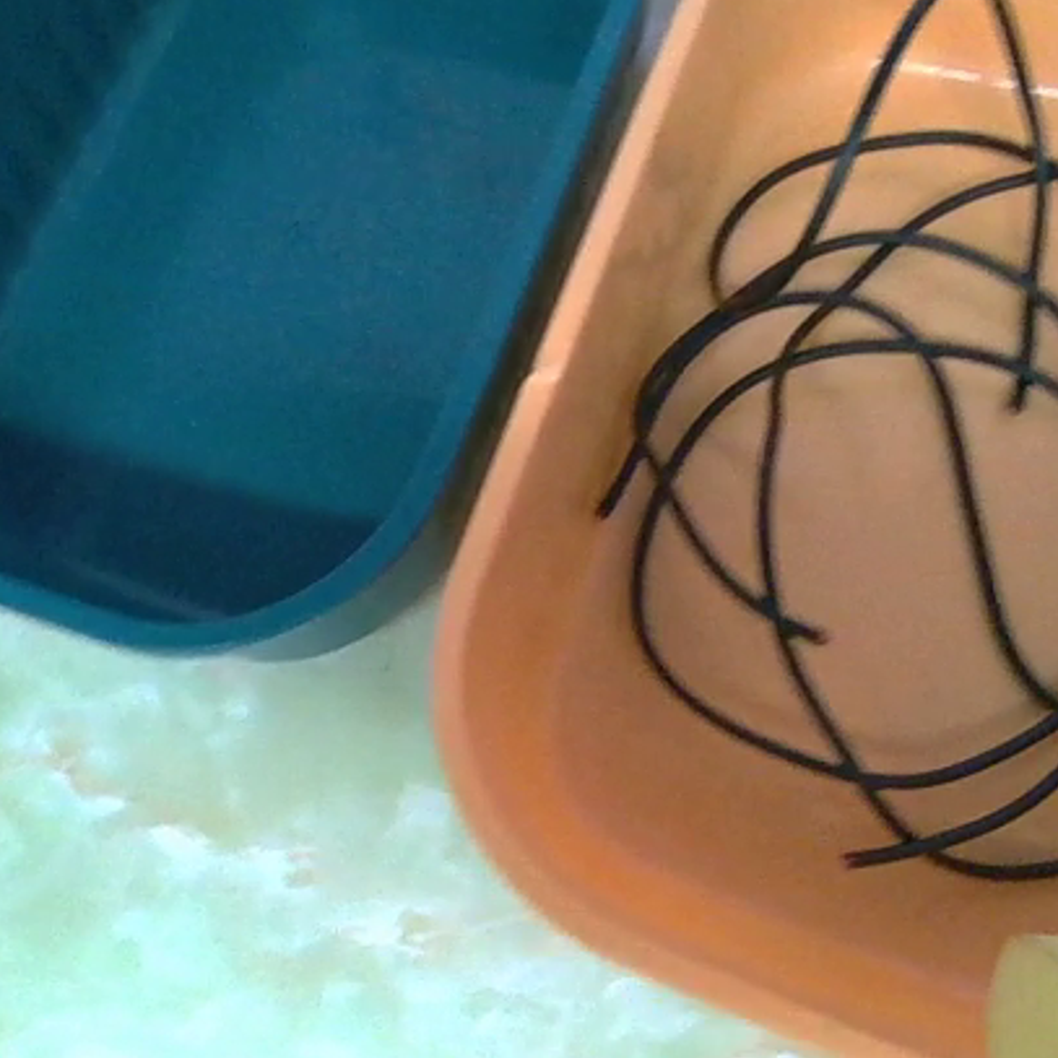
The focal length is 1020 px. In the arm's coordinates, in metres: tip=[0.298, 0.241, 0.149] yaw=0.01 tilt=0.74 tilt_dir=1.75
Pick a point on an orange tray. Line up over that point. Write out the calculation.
Orange tray: pixel (614, 734)
Spot straight below the gripper: (571, 948)
Offset right in the picture ≈ 0.011 m
Offset up in the picture ≈ 0.046 m
Picture right, in the arm's axes = (cos(yaw), sin(yaw)) = (cos(0.01), sin(0.01)) = (1.000, 0.010)
Picture up, in the arm's axes = (-sin(yaw), cos(yaw)) = (-0.010, 1.000)
Move = offset right × picture right + offset up × picture up = 0.011 × (1.000, 0.010) + 0.046 × (-0.010, 1.000) = (0.011, 0.046) m
Goal = tip + move = (0.298, 0.241) + (0.011, 0.046) = (0.309, 0.287) m
Distance to move = √(0.011² + 0.046²) = 0.047 m
Lined up to begin with (within 0.02 m)? 0.047 ≥ 0.02, so no
